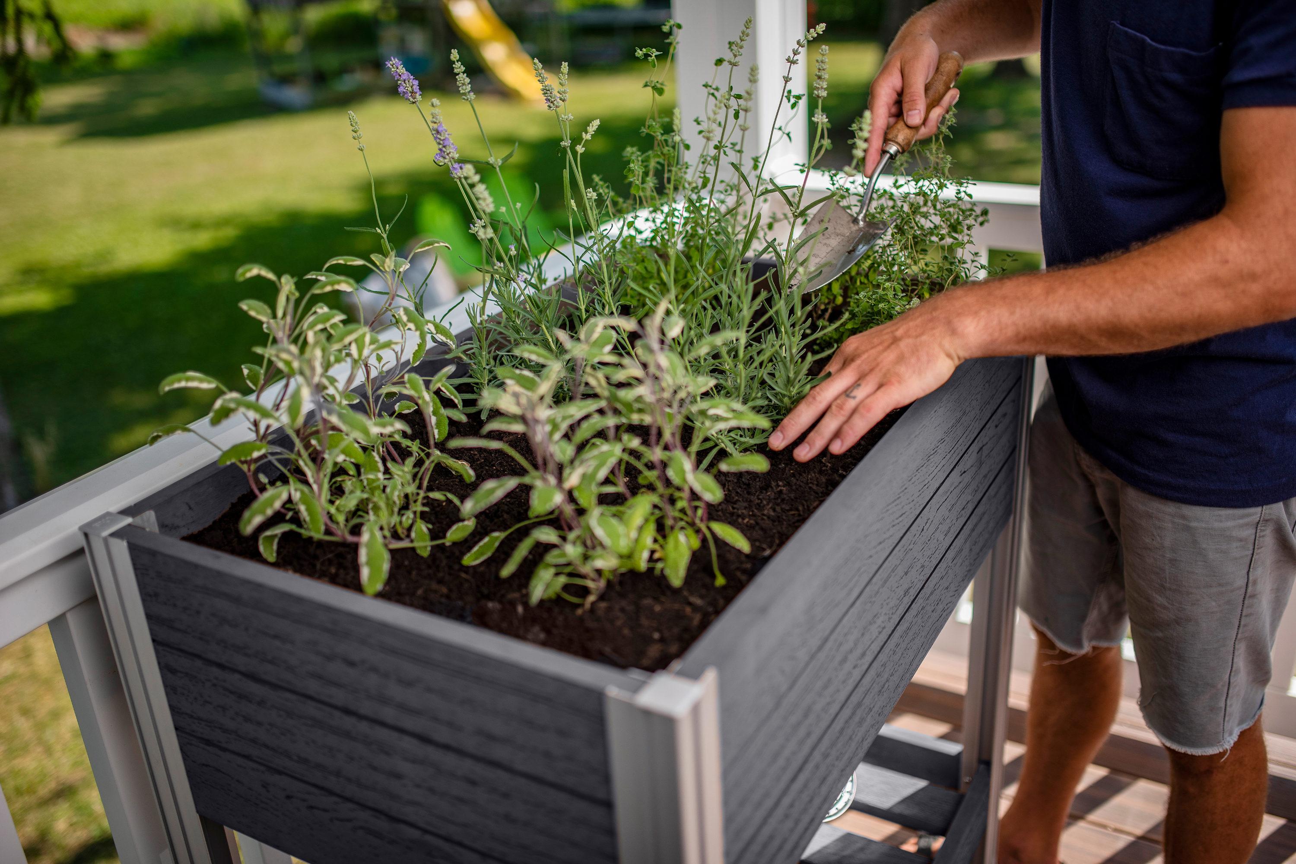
Guess how far the garden trowel at (857, 227) is from the lens. Answer in meters. Number only. -> 1.23
Guess how far pixel (1255, 650) is from the lens. Answer in meters. Number only. -> 1.24
Guess how far pixel (137, 606) is from the lens. Answer in meters. Number only. -> 0.91
Guess how far pixel (1077, 10) is from the lens. Answer in meters. Number only. -> 1.12
